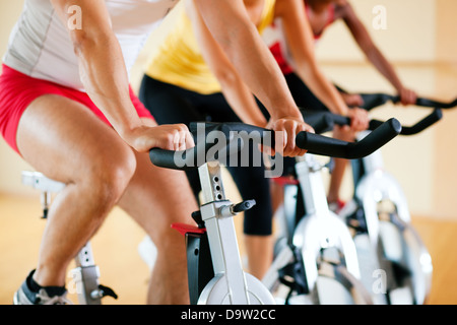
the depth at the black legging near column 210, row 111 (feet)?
8.6 feet.
